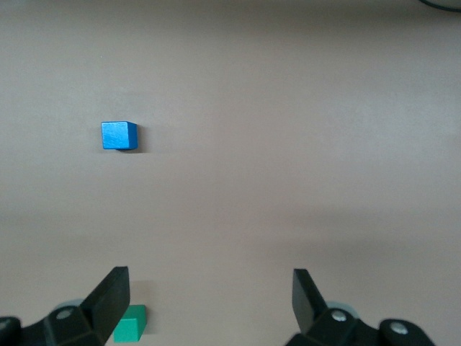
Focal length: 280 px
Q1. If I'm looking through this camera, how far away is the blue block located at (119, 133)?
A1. I'd estimate 50.2 centimetres.

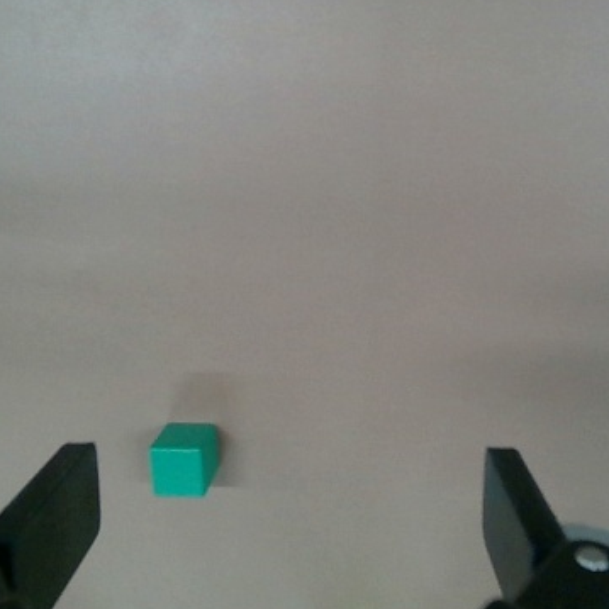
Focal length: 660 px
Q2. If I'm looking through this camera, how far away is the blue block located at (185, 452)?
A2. I'd estimate 59.5 centimetres.

